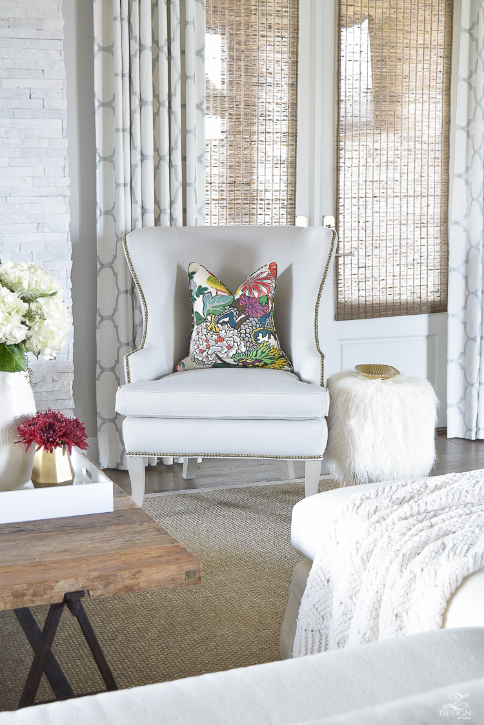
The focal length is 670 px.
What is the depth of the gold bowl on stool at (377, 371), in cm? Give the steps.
Edges: (357, 371), (400, 372)
Actual size across the line of sight ≈ 17.2 cm
Size in pixels = √((400 − 357)² + (372 − 371)²) = 43 px
Distance = focal length × actual size / size in pixels = 670 × 17.2 / 43 = 268.0 cm
